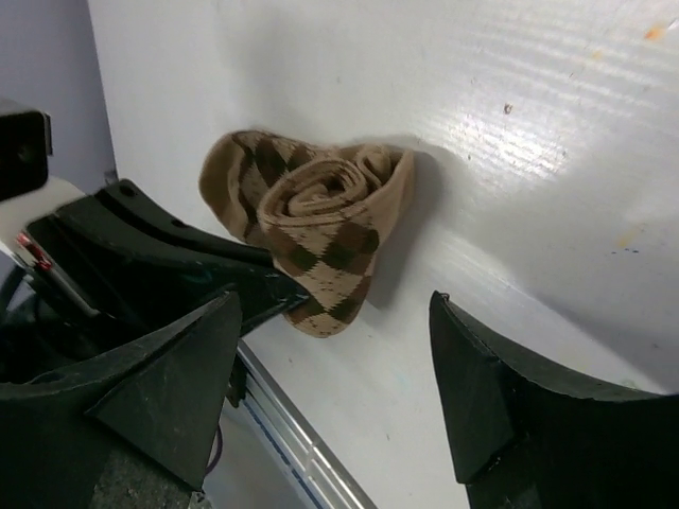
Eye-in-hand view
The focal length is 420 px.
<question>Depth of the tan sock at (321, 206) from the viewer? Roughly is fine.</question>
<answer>17 centimeters</answer>
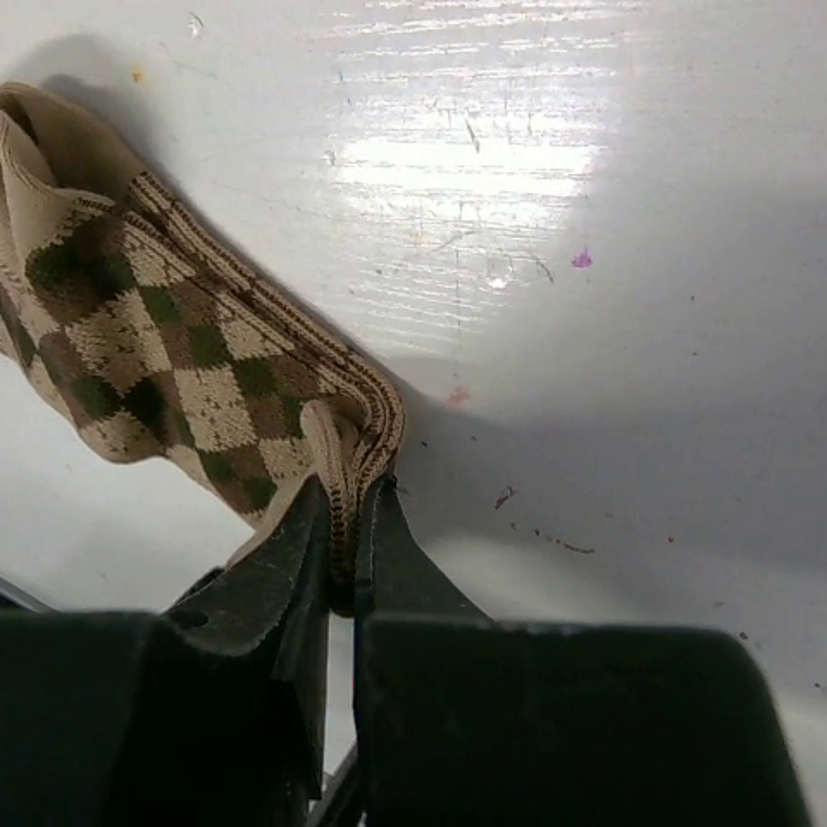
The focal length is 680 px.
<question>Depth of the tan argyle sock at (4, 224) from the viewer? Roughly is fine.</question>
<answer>16 centimeters</answer>
